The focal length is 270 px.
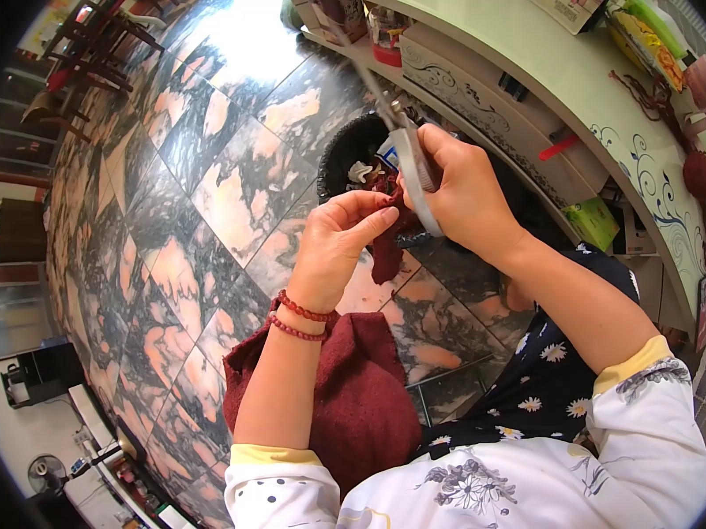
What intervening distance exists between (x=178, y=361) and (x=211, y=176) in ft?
2.848

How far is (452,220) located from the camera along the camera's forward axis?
211 millimetres

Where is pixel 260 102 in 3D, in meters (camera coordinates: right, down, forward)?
(-0.383, -0.656, 0.922)

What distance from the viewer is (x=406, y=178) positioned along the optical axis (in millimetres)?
194

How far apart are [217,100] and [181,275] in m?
0.825

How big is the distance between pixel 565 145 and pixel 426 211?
43.9 cm

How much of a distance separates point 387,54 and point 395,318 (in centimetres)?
79.1

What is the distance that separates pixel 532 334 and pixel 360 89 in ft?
2.942

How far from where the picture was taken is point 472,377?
0.737 meters

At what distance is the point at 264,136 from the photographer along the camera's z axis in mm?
893

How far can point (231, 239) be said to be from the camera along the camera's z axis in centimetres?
92.3

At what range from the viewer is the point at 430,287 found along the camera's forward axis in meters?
0.759

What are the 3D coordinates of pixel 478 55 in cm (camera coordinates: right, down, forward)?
(24.7, -42.4, 38.4)

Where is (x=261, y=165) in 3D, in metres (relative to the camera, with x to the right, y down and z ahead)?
(-0.329, -0.351, 0.888)

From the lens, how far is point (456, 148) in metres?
0.192

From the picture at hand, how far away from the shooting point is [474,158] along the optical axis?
0.623 ft

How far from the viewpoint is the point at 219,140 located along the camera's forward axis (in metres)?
0.964
